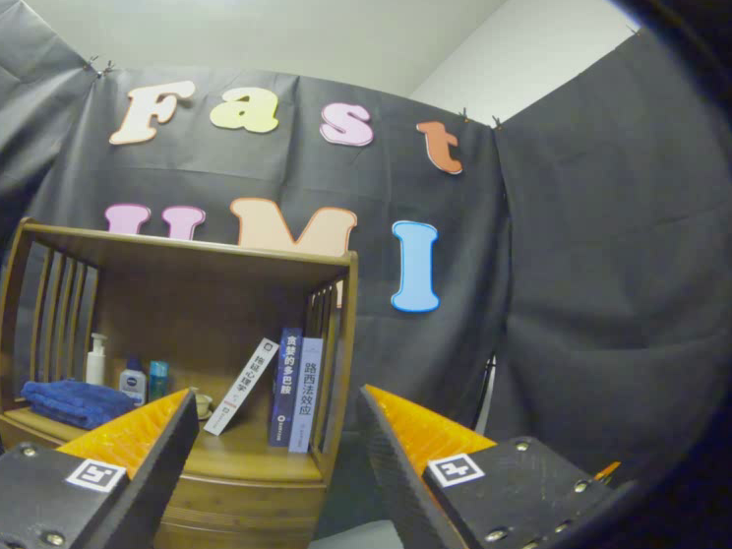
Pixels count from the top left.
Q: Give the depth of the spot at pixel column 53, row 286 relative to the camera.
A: Approximately 0.404 meters.
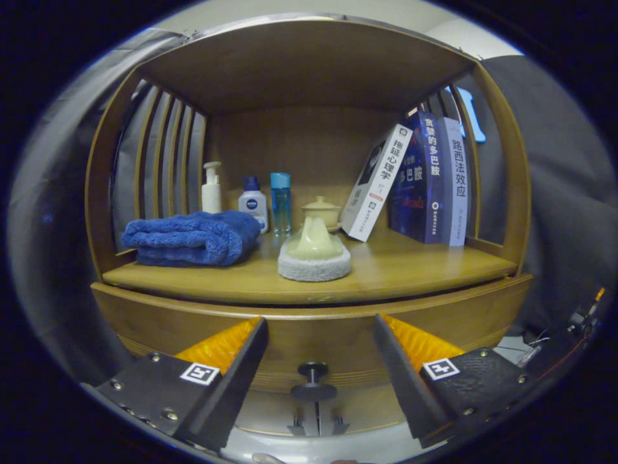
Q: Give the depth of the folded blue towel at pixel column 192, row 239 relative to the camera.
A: Approximately 0.215 meters.
